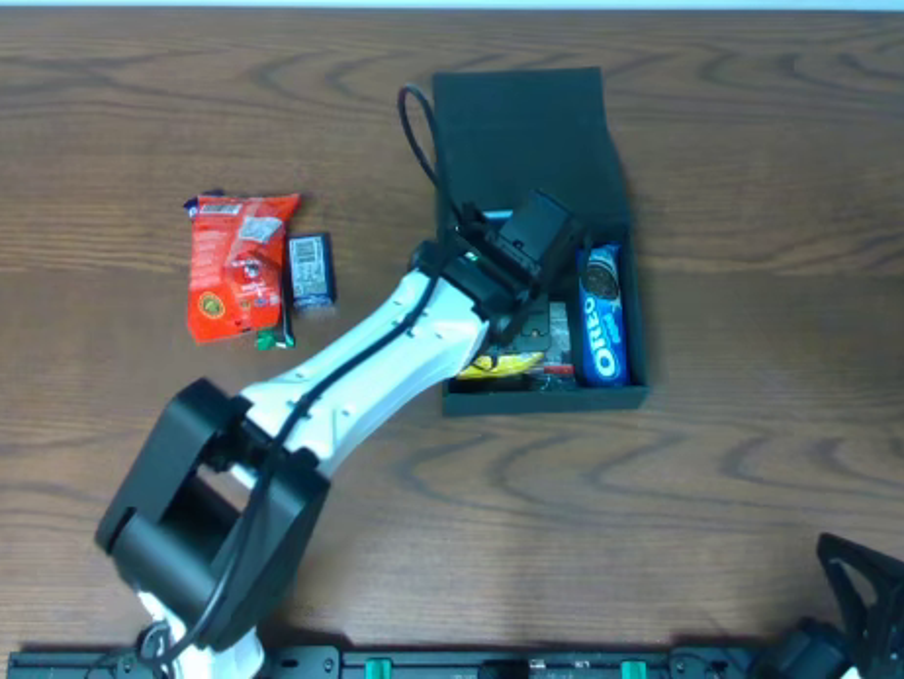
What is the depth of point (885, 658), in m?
0.433
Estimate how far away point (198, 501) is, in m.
0.481
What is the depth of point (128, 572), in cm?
47.4
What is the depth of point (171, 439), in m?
0.451
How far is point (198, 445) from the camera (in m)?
0.446
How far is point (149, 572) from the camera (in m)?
0.465
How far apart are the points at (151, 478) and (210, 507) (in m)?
0.039
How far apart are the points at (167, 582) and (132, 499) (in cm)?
4.6
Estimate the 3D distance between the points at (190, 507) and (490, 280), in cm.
24.1
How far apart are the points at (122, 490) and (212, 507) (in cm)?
4.7
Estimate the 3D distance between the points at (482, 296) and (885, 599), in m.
0.293
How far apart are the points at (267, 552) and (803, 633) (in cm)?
46.6
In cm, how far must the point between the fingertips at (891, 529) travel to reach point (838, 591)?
6.1
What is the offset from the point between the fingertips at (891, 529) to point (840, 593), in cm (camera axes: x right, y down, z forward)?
-4.4, 2.7, -3.6
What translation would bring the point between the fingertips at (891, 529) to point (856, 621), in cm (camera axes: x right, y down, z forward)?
-4.2, 3.6, -5.1
